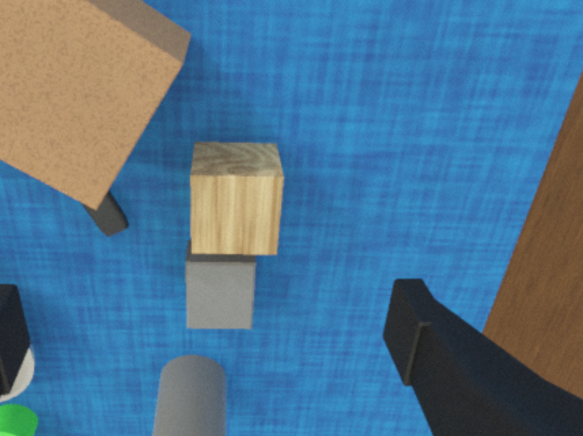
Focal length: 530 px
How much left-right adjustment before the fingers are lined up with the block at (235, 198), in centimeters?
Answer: 1.4 cm right
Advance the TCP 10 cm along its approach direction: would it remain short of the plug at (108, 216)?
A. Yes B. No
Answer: A
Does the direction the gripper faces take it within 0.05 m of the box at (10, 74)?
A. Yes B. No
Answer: B
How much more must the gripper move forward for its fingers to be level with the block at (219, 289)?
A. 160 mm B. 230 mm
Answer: A
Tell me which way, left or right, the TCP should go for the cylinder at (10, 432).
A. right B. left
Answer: B
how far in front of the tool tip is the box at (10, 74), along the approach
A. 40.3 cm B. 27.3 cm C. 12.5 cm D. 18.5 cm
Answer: C
